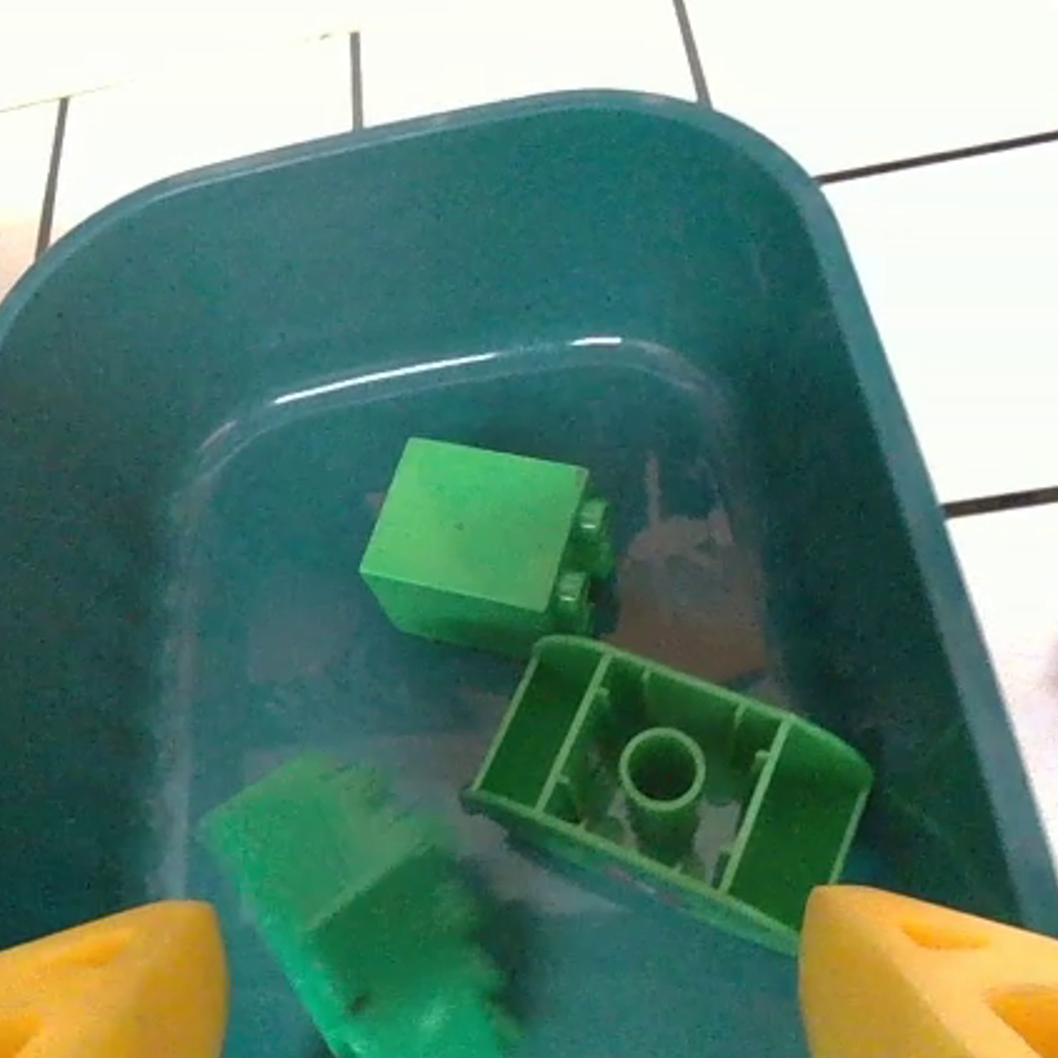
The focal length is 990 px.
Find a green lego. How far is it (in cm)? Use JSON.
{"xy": [488, 546], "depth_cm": 18.9}
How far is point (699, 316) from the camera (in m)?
0.216
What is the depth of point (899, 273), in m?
0.240
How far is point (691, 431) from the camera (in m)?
0.226
